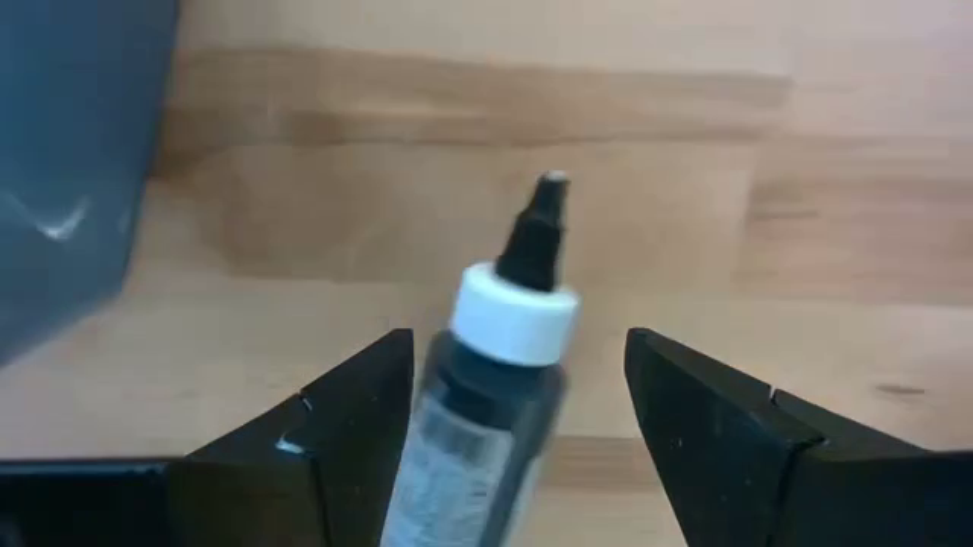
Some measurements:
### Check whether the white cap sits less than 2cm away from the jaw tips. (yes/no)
Yes.

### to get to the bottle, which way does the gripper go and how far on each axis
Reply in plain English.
I can touch the bottle with my fingertips by moving 0.8cm left, 0.5cm down and 0.4cm back.

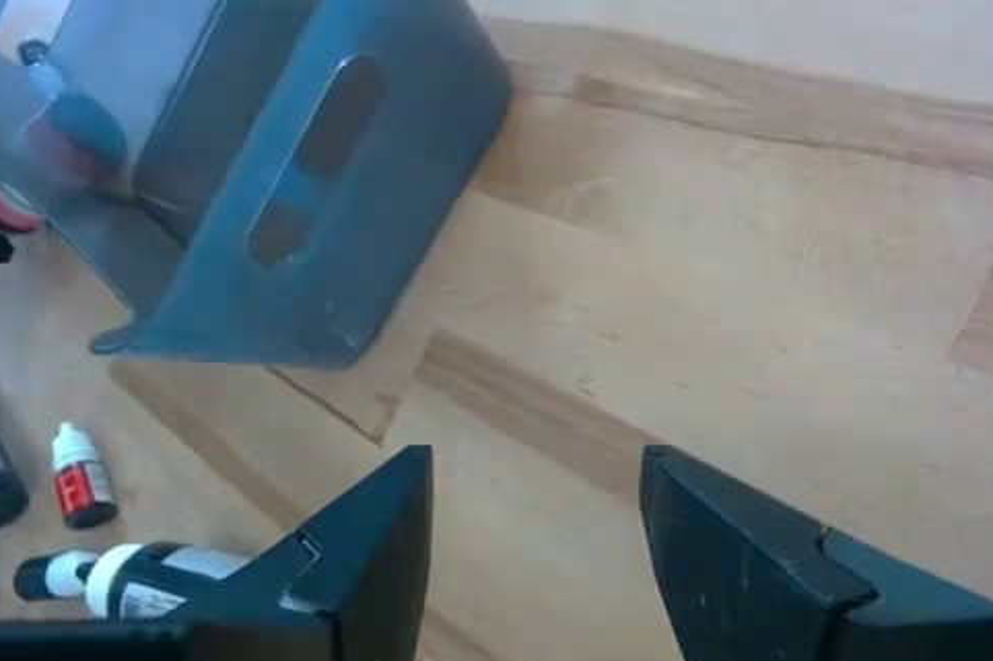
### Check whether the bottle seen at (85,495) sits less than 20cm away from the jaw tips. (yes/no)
No.

